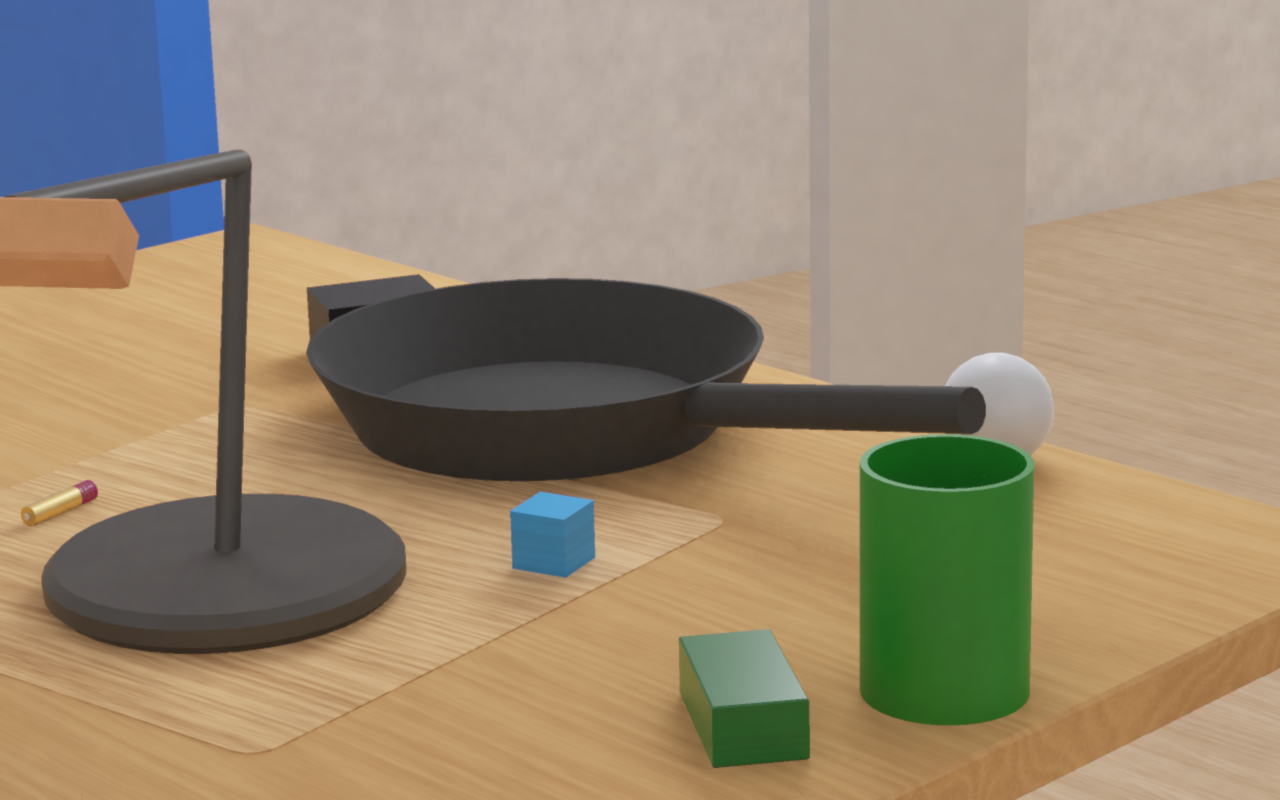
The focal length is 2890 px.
**Could you work out the distance between the block located at (744, 698) and the battery located at (59, 503) (meters)?**
0.43m.

**Work out how far the spot at pixel (362, 534) is from the camera's viewpoint. I need it in meters.**
1.33m.

**Tell me which of the mug located at (946, 578) and the cube located at (552, 534) is more distant from the lens.**
The cube.

**Please report the distance between the lens and the spot at pixel (1053, 559). I need it in meters.**
1.33m.

**Please give distance of the mug located at (946, 578) from the cube located at (552, 534). I need it in meters.**
0.24m.

**Along the viewing direction, how far away is the spot at pixel (652, 542) (meters)?**
1.36m.

**In terms of distance from the camera, does the battery located at (59, 503) exceed the block located at (744, 698)?**
Yes.

**how far away is the spot at pixel (1053, 559) from the spot at pixel (870, 737)
I need it in meters.**
0.21m.

